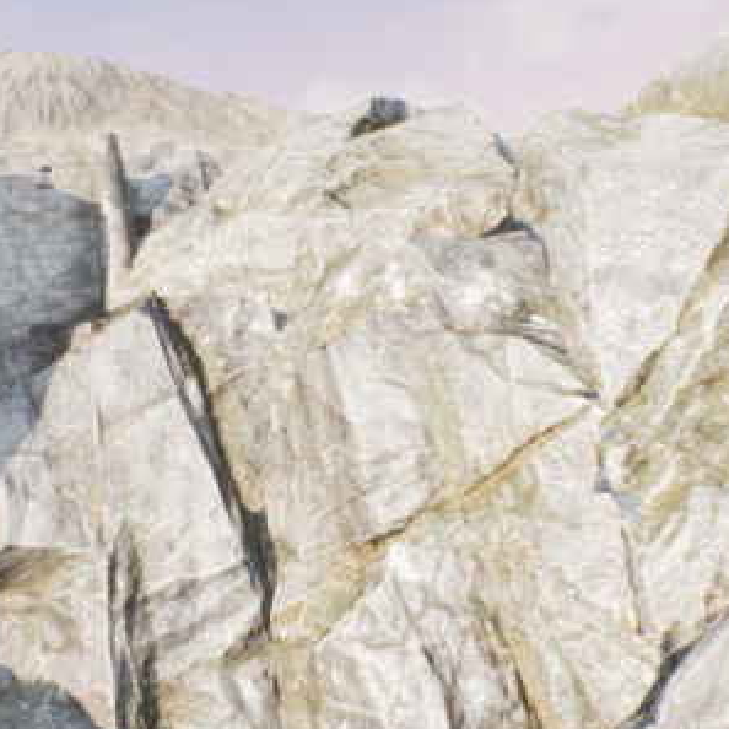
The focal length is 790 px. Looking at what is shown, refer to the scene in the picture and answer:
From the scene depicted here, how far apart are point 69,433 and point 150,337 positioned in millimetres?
3777

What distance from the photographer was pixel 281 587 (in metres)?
20.4

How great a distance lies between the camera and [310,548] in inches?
791

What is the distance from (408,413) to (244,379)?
633 centimetres

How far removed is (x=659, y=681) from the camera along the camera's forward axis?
47.4 feet

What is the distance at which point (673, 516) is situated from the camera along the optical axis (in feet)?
49.9

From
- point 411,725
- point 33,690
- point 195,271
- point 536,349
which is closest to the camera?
point 411,725

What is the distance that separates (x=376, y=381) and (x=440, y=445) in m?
2.31

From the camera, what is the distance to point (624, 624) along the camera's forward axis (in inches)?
596

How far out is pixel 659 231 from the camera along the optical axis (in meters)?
17.9

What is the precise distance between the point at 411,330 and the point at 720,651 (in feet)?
32.3

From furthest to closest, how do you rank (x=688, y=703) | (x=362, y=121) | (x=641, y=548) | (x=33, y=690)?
1. (x=362, y=121)
2. (x=33, y=690)
3. (x=641, y=548)
4. (x=688, y=703)

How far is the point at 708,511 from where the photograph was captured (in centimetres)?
1500

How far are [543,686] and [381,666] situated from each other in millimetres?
3284

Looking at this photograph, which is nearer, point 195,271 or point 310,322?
point 310,322

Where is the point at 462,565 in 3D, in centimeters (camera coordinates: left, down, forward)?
(-195, 424, 1720)

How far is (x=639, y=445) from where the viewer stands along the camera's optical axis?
16.0 m

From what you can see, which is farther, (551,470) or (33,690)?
(33,690)

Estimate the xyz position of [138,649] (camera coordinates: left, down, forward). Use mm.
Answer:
(5962, 7439, 20040)

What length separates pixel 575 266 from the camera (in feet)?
60.9

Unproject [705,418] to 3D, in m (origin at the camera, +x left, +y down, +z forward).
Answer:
(-6.35, 1.01, 16.18)

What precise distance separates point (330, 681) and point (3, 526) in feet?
32.9

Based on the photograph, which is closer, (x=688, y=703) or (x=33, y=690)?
(x=688, y=703)
